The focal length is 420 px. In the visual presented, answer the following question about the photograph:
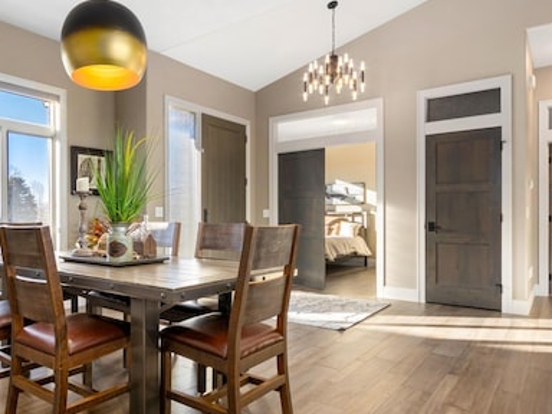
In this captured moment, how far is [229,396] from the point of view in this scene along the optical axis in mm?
1781

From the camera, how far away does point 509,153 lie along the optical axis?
4995 mm

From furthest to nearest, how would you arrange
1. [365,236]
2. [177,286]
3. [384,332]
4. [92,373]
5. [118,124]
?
[365,236], [118,124], [384,332], [92,373], [177,286]

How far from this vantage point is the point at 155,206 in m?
4.86

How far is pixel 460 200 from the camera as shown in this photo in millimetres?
5241

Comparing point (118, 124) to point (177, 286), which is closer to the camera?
point (177, 286)

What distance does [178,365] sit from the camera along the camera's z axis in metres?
2.88

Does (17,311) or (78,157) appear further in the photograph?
(78,157)

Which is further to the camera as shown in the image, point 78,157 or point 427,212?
point 427,212

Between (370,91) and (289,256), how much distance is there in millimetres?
4239

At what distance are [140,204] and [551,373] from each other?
2.91m

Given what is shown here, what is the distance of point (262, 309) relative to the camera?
1.96m

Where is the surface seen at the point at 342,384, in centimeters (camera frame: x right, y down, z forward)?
(39, 110, 270)

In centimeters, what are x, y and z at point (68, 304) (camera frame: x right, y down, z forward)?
(-232, 109, 438)

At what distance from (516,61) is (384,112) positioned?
1395 millimetres

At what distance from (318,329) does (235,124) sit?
3.36 metres

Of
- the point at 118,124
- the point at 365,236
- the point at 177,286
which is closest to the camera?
the point at 177,286

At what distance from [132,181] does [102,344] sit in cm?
92

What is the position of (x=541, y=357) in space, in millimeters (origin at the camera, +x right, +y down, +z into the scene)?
(1912, 1113, 3470)

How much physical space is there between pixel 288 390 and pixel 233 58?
441 centimetres

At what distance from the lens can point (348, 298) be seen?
546 centimetres

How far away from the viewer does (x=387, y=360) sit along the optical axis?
322 centimetres

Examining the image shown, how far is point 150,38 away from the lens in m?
4.51
